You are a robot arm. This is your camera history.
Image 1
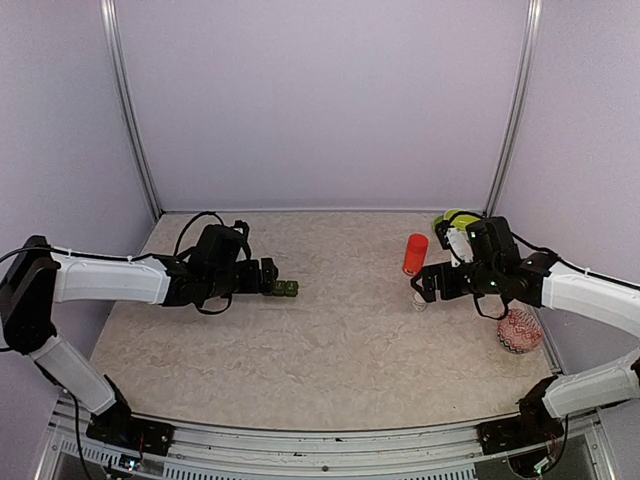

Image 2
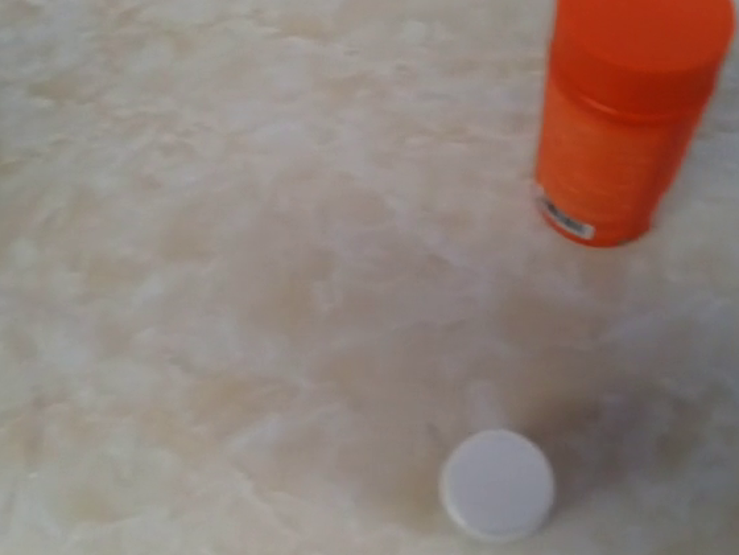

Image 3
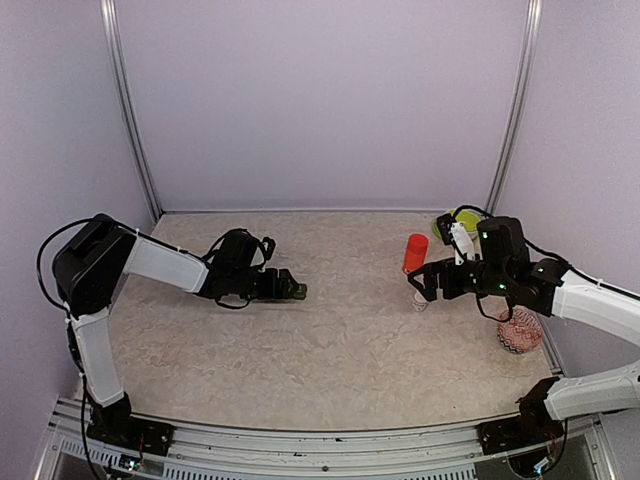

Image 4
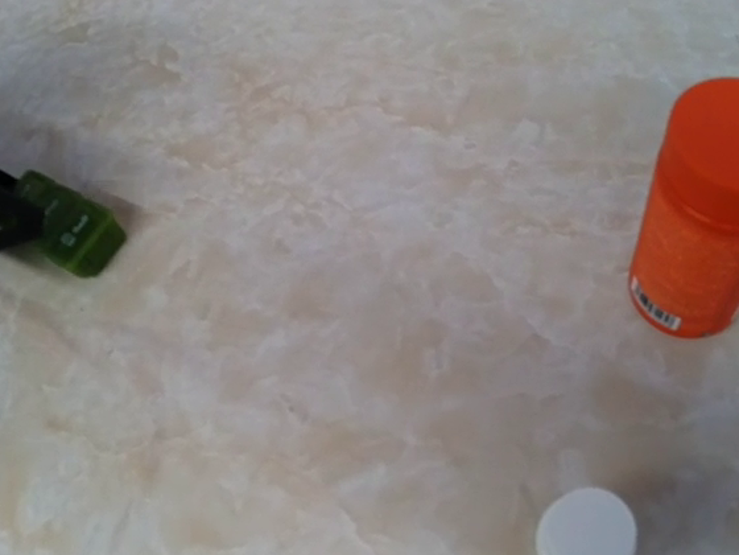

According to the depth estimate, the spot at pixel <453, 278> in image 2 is 10.4 inches from the camera.
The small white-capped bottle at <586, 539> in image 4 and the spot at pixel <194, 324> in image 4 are 8.5 inches apart.
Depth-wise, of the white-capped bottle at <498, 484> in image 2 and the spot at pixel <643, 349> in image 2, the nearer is the white-capped bottle at <498, 484> in image 2.
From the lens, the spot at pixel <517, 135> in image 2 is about 11.3 inches away.
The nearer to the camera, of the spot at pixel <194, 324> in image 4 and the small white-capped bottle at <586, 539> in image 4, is the small white-capped bottle at <586, 539> in image 4.
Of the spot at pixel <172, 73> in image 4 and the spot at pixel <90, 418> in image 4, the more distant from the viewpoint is the spot at pixel <172, 73> in image 4.
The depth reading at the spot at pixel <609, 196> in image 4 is 12.8 inches.
